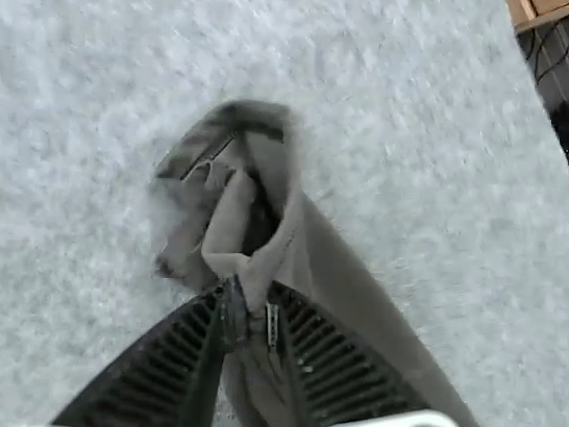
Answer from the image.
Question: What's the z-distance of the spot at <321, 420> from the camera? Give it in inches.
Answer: 3.2 in

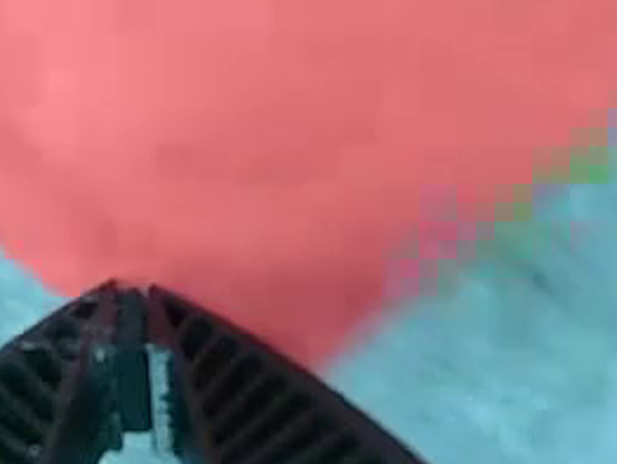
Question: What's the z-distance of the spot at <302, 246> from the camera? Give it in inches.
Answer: 6.2 in

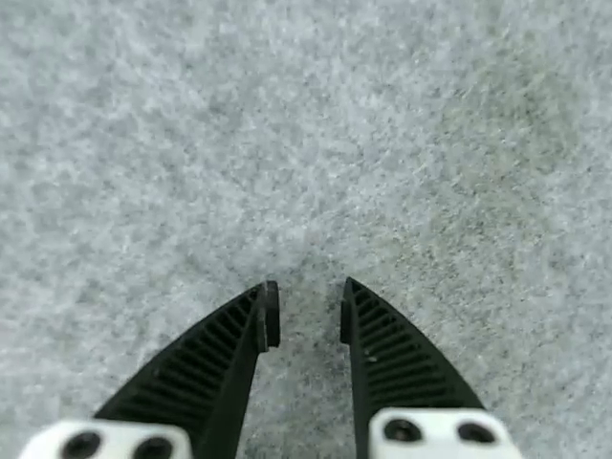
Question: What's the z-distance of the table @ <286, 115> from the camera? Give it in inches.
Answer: 4.4 in

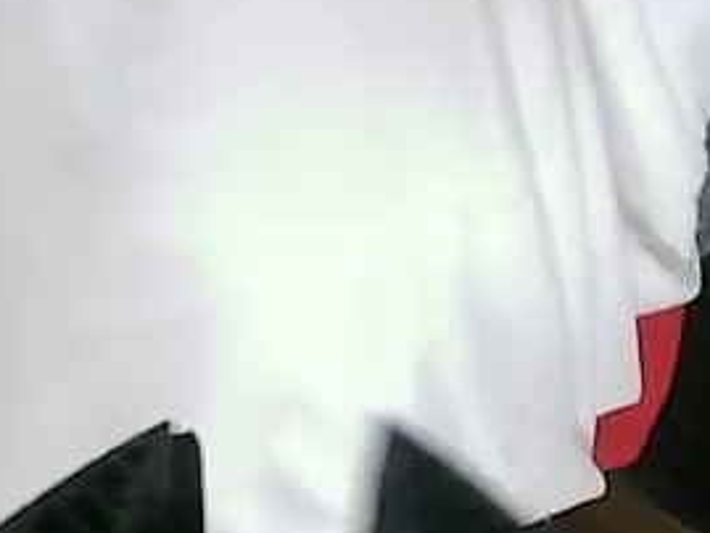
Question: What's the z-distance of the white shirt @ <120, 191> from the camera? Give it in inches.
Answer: 7.8 in

